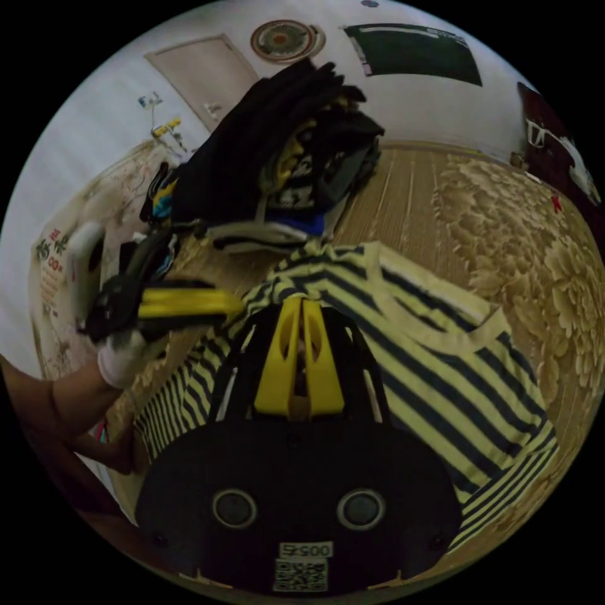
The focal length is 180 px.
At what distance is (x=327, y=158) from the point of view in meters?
0.25

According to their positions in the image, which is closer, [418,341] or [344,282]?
[418,341]

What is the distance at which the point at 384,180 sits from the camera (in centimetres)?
43.5

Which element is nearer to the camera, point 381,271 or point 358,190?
point 381,271

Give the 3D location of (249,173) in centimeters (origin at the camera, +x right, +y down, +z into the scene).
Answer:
(-9.2, -23.6, 25.3)

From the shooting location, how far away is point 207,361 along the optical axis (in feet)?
1.31

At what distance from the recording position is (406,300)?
0.28 metres

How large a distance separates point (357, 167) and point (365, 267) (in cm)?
24.5

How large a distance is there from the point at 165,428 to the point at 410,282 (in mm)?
752

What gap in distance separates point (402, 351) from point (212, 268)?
24.40 inches

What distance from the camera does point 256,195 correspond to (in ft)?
0.98

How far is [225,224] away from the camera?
425 millimetres

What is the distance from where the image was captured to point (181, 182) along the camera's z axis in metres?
0.29

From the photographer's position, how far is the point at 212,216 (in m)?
0.35

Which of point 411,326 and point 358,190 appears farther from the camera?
point 358,190

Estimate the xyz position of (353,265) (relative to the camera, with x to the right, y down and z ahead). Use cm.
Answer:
(10.6, -8.7, 34.7)

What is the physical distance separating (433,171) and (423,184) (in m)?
0.11

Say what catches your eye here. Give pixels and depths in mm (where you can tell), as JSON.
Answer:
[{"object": "brown flowered bedcover", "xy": [503, 207]}, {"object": "shirt", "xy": [442, 371], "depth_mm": 211}, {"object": "closed door", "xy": [207, 70]}]
